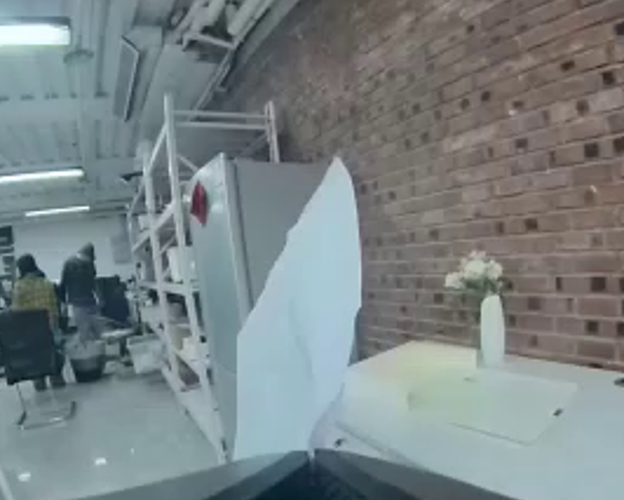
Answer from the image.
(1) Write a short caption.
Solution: An indoor workspace with a brick wall, metal shelving and a white table.
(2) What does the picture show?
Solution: A pale sheet-like object stands in front of a grey fridge-like cabinet and a white table with flowers in a vase, beside a brick wall, with people in the background of the room.
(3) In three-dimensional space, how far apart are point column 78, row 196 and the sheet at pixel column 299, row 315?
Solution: It comes to 5.46 meters.
